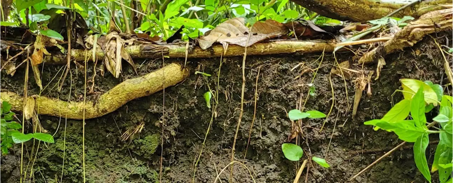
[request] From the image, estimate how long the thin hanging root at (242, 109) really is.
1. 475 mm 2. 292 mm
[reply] 1. 475 mm
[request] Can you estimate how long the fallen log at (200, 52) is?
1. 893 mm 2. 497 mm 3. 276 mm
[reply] 1. 893 mm
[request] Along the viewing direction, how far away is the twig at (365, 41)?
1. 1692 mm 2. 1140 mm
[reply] 2. 1140 mm
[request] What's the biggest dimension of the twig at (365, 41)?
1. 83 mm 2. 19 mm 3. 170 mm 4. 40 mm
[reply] 3. 170 mm
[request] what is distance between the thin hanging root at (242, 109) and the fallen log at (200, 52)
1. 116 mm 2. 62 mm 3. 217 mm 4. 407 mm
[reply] 3. 217 mm
